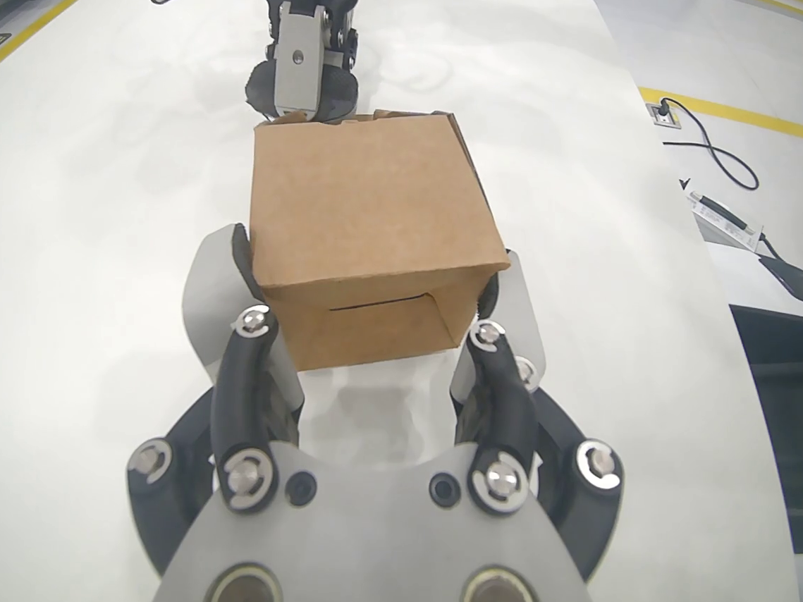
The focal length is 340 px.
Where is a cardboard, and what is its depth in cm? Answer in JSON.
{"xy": [376, 239], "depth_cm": 10.4}
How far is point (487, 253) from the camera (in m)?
0.104
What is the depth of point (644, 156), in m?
0.268
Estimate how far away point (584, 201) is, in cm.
23.6
